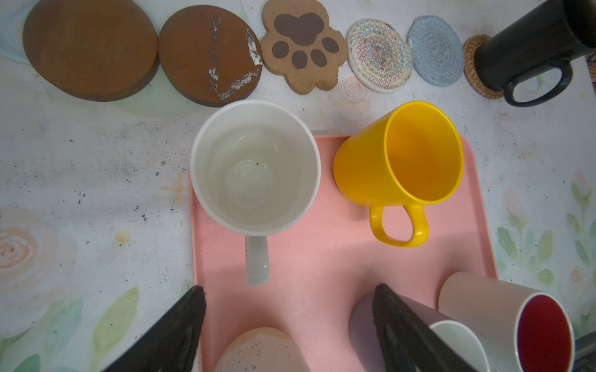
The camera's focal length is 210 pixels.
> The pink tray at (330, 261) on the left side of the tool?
no
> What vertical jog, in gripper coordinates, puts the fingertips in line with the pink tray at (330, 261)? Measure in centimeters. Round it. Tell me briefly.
The gripper should go 10 cm down.
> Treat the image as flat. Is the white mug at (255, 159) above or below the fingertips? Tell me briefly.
The white mug at (255, 159) appears above the fingertips in the image.
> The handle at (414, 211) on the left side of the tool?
no
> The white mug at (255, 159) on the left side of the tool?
yes
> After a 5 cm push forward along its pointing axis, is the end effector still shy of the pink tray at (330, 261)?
yes
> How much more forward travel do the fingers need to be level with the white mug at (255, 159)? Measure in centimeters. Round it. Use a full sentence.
Along where the gripper points, the separation between its tips and the white mug at (255, 159) is 15 cm.
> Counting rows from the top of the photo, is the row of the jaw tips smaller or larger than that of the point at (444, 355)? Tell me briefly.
The row number is smaller for the jaw tips.
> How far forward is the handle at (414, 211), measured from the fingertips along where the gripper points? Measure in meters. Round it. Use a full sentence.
For the fingertips to be even with the handle at (414, 211), the arm must advance 0.09 m.
